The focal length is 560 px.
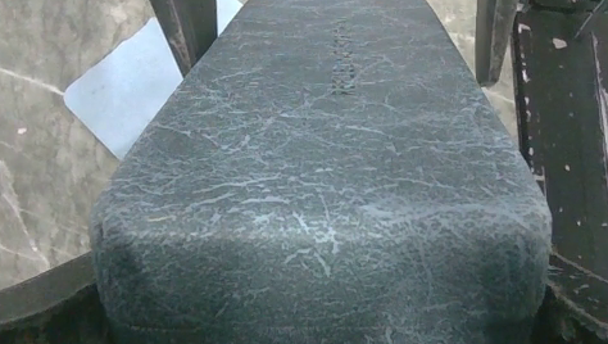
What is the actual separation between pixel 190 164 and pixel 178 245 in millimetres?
15

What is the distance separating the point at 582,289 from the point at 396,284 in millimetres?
32

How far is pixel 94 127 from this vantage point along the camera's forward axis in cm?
38.8

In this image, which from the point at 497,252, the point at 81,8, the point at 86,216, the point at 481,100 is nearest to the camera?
the point at 497,252

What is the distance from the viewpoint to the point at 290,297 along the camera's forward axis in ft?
0.252

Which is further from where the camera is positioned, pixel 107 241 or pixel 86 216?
pixel 86 216

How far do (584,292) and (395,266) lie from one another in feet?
0.107

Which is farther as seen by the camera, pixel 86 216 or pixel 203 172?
pixel 86 216

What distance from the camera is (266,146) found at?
9.0 cm

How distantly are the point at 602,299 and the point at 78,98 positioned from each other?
0.377m

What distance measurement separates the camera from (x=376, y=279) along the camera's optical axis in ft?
0.247

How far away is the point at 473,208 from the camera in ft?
0.243

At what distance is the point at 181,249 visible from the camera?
0.246 ft

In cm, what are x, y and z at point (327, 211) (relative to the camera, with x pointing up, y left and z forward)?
(-0.5, -0.3, 7.5)

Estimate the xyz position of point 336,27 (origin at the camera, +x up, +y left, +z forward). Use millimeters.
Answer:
(41, -9, 155)

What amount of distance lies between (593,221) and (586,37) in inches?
5.78

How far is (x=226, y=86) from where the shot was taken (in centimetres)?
11.3

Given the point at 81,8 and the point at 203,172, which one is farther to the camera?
the point at 81,8

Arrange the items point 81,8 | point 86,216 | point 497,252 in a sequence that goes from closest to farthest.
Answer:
point 497,252 → point 86,216 → point 81,8

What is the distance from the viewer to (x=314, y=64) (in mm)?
125

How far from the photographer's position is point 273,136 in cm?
9.3

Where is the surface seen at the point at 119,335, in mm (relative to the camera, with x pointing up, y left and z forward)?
(-23, 26, 82)

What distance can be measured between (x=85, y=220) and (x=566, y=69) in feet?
1.194
